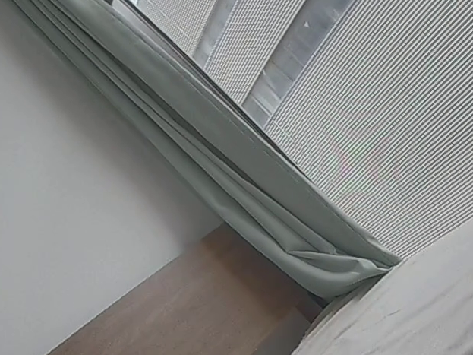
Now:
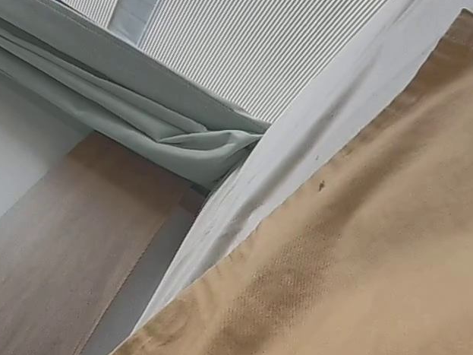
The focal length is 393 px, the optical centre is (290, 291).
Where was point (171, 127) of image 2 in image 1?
[301, 240]
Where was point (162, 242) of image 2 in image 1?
[269, 348]
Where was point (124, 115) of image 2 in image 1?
[260, 219]
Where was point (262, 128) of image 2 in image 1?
[390, 261]
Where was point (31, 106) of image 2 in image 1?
[175, 183]
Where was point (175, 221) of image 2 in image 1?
[287, 325]
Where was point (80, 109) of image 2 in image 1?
[220, 203]
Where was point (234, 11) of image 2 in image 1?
[383, 145]
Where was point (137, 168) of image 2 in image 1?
[262, 266]
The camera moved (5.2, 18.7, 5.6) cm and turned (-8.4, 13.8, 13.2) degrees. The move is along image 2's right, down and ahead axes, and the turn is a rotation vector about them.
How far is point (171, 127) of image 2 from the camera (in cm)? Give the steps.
Match in image 1: (301, 240)
Lens distortion: too large to triangulate
Estimated depth ≈ 111.0 cm
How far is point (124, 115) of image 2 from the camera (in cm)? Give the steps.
Match in image 1: (260, 219)
Lens distortion: too large to triangulate
Estimated depth ≈ 107.5 cm
